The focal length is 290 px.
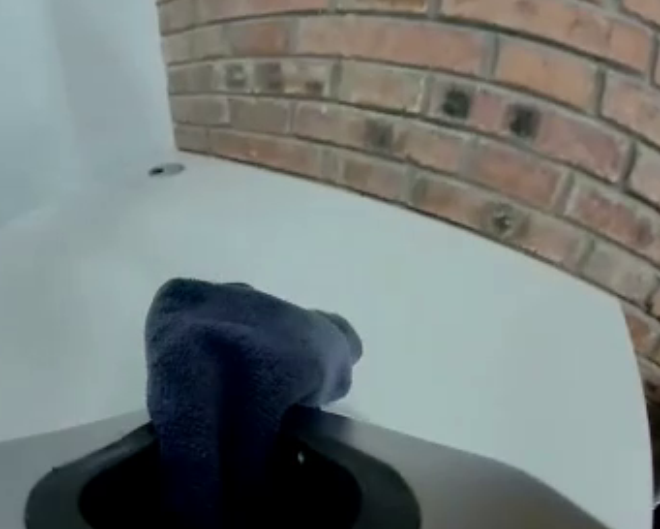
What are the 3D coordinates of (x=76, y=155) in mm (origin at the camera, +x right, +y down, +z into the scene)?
(-418, -196, 355)

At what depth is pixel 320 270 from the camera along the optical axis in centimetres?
29.3

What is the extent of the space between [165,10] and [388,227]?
539mm

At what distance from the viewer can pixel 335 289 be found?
0.899ft

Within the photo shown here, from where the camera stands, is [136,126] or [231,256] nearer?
[231,256]

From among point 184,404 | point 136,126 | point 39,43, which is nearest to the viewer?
point 184,404

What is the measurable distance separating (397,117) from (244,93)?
0.241 metres

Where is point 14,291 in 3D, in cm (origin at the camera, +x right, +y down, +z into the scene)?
(-32.0, 3.1, 18.6)

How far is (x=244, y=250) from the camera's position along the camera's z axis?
300 mm

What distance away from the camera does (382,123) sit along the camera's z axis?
376 mm

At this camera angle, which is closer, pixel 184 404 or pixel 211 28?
pixel 184 404

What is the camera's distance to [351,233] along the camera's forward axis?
1.164 feet

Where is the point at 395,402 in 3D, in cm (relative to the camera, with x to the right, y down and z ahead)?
(4.8, 9.1, 19.7)

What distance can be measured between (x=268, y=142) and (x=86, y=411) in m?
0.444

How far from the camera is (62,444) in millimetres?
111

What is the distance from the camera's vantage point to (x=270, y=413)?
0.083 meters

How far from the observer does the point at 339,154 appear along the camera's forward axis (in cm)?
42.1

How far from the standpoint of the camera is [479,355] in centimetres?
24.2

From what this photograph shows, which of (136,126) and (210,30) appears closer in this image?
(210,30)

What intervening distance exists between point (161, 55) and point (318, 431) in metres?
0.648

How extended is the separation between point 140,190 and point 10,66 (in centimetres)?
29.4

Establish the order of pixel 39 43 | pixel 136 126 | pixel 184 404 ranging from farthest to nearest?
pixel 136 126
pixel 39 43
pixel 184 404

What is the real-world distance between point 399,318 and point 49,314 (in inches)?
12.48
